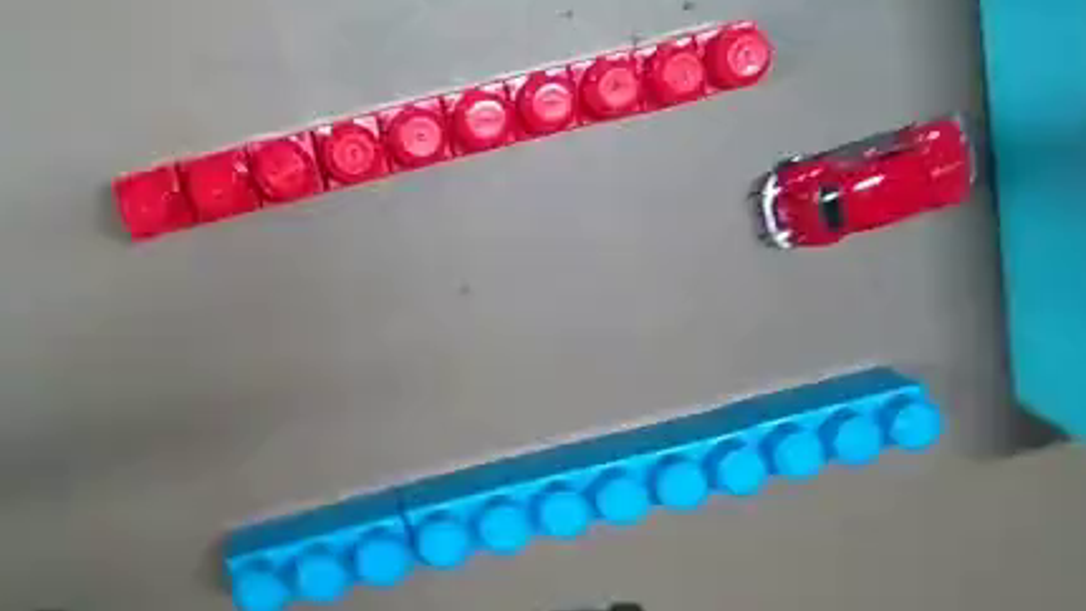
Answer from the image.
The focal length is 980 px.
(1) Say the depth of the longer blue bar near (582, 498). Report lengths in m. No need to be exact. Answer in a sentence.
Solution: From where the picture was taken, the longer blue bar near (582, 498) is about 0.50m away.
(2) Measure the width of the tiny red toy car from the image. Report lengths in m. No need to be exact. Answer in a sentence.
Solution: The estimated width of the tiny red toy car is 0.05m.
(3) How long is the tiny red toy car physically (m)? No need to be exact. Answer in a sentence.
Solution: Taking its longest dimension, the tiny red toy car measures about 0.11m.
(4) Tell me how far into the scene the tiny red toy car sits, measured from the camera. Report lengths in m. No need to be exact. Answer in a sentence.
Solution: The depth of the tiny red toy car is 0.49m.
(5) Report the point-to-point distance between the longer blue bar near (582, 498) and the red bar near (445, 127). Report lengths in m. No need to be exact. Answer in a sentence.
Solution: distance from the longer blue bar near (582, 498) to the red bar near (445, 127) is roughly 0.20m
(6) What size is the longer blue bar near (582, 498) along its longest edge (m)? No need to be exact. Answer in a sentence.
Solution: At its longest, the longer blue bar near (582, 498) measures roughly 0.38m.
